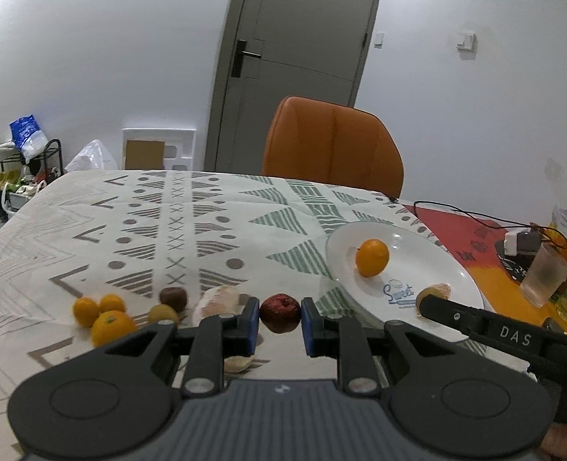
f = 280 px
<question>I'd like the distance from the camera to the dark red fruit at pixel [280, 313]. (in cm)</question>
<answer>13 cm</answer>
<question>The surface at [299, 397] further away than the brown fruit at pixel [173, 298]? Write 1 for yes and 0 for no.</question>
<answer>0</answer>
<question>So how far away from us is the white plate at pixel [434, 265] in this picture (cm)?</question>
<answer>34 cm</answer>
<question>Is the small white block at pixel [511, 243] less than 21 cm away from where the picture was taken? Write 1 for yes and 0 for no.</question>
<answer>0</answer>
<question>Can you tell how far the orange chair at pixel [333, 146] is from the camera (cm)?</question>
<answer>81 cm</answer>
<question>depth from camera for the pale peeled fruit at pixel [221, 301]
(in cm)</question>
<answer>23 cm</answer>
